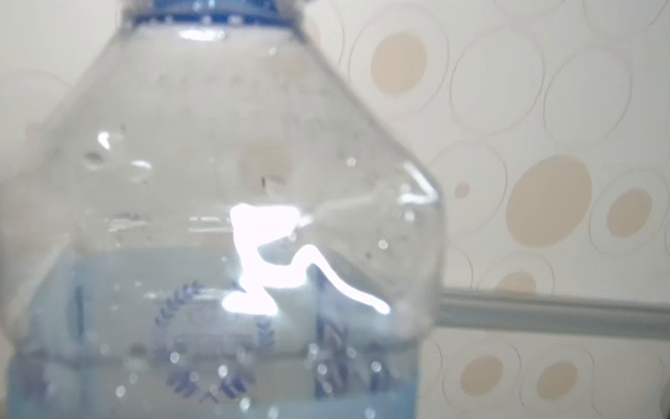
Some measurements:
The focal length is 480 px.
The nearer to the camera, of the surface at (402, 88) and the surface at (562, 111), is the surface at (402, 88).
From the lens, the surface at (531, 92) is about 56 cm away.
In the depth comparison of the surface at (562, 348) and the surface at (532, 129), the closer one is the surface at (532, 129).
The camera's distance to the surface at (505, 138) comes out to 57 cm.
